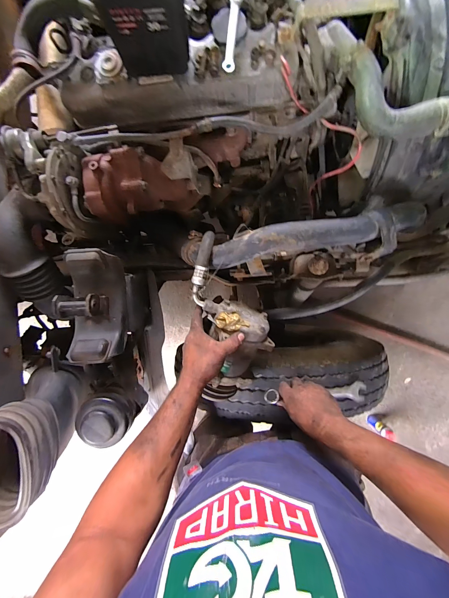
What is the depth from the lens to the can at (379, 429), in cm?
122.2
